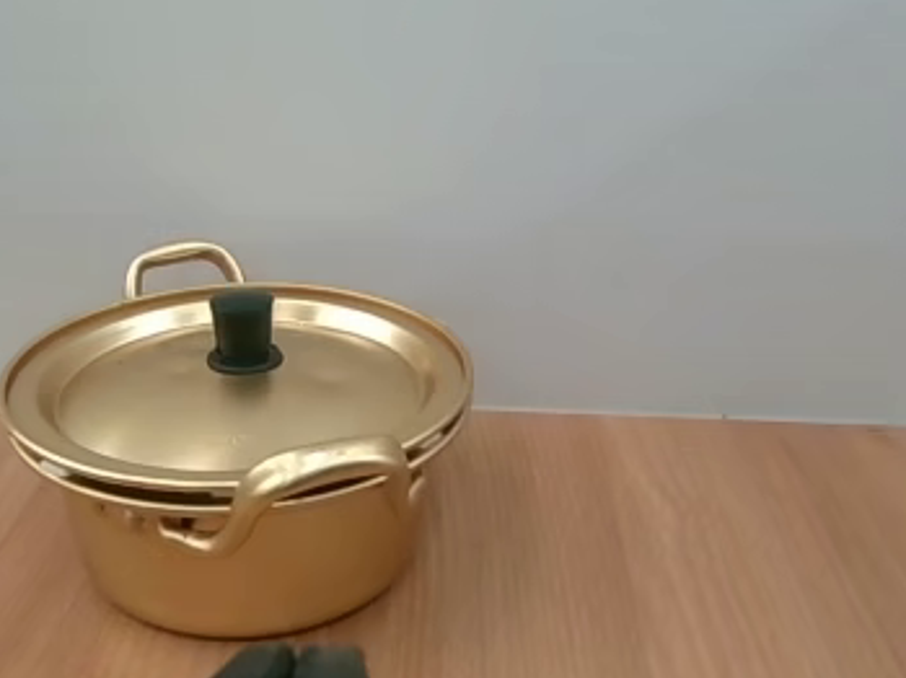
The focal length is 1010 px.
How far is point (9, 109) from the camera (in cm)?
44.8
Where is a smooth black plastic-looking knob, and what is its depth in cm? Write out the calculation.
Position in the image: (244, 317)
Edge pixels: (244, 291), (244, 373)
Apparent span = 373 - 291 = 82 px
Physical span: about 2.9 cm
Depth = focal length * physical span / apparent span = 1010 * 2.9 / 82 = 35.7 cm
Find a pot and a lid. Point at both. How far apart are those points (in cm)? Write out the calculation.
Pot: at (239, 436), depth: about 32.2 cm
Lid: at (169, 389), depth: about 35.4 cm
Offset across the image: about 3.4 cm
Depth offset = 35.4 - 32.2 = 3.2 cm
Total distance = sqrt(offset across the image^2 + depth offset^2) = sqrt(3.4^2 + 3.2^2) = 4.7 cm
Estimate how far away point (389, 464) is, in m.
0.310
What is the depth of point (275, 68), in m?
0.432
